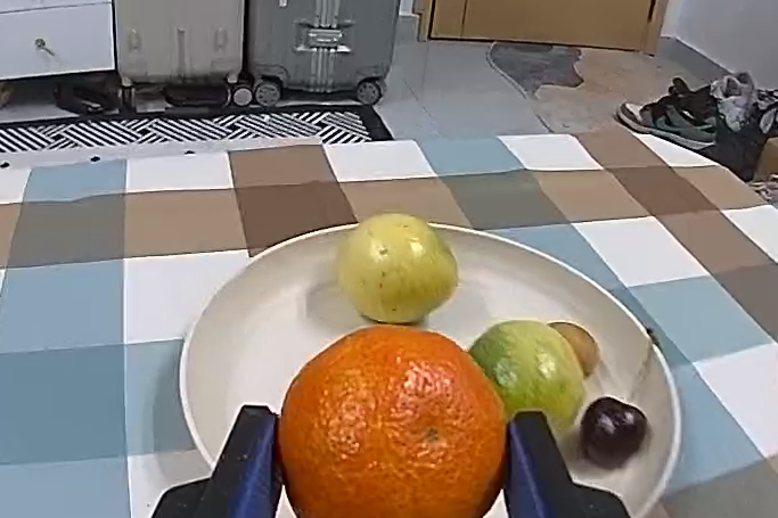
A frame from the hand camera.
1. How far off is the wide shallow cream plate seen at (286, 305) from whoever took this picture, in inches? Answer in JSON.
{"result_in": 12}
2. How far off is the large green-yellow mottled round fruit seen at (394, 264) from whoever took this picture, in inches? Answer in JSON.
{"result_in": 12}
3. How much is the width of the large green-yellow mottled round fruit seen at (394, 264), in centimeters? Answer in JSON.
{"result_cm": 5}
